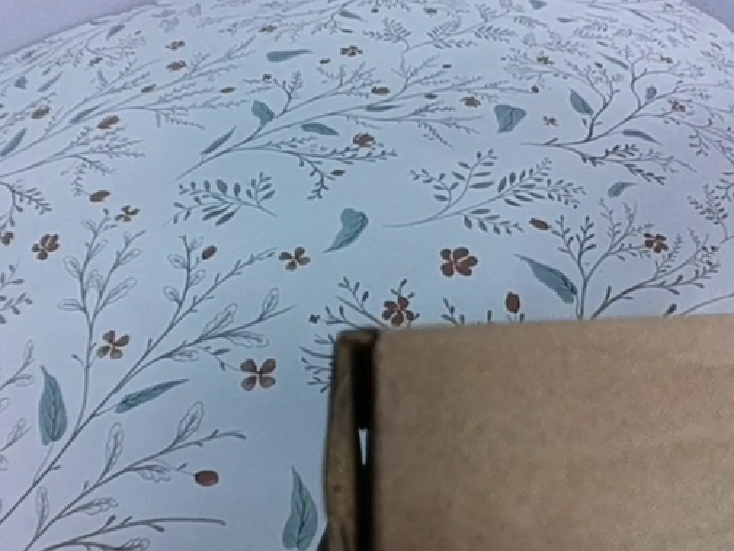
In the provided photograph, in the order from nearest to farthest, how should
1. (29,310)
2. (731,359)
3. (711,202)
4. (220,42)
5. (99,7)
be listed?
(731,359), (29,310), (711,202), (220,42), (99,7)

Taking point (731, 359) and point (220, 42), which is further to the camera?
point (220, 42)

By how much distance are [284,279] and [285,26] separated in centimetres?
25.6

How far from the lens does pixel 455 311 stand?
19.1cm

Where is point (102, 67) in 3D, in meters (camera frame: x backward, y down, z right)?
(-0.328, -0.163, -0.207)

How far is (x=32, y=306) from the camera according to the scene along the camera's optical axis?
0.620 ft

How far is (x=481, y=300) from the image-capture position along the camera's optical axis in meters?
0.194

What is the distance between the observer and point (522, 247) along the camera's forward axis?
212mm

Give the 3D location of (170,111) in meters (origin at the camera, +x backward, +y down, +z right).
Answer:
(-0.281, -0.102, -0.122)

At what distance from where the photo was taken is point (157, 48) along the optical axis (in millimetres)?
341

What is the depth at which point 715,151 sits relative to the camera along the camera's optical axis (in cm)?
26.9

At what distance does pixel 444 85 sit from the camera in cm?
29.7

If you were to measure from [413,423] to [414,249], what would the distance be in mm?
97

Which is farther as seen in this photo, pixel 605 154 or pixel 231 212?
pixel 605 154

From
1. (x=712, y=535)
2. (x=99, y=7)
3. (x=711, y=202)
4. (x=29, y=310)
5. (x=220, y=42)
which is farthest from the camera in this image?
(x=99, y=7)

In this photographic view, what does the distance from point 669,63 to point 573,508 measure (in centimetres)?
39.9

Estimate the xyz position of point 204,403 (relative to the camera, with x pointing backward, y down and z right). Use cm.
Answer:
(-16.5, 4.5, -5.8)

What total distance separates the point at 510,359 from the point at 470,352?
0.012m

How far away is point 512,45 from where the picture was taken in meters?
0.342

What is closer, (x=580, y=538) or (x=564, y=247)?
(x=580, y=538)

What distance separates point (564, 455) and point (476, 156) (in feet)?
0.558

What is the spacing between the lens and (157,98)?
292 millimetres

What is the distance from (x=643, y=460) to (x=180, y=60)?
0.366 m
